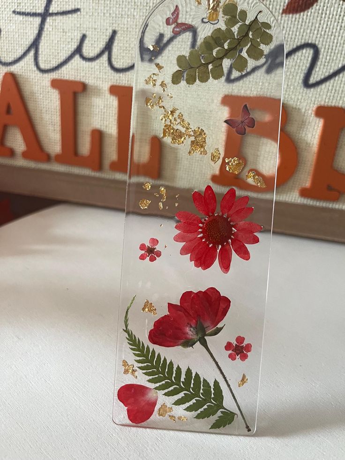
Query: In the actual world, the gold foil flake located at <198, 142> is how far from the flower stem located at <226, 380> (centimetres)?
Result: Approximately 7.6 cm.
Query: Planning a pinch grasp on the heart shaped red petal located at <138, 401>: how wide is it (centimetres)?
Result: Maybe 1.3 cm.
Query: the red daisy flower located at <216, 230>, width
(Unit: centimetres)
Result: 2.7 cm or so.
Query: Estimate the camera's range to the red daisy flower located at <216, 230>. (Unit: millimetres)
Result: Roughly 217 mm from the viewpoint.
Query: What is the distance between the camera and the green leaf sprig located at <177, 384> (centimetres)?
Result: Estimated at 22.1 cm.
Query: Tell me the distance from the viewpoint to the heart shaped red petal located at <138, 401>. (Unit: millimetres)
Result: 222 mm, roughly.
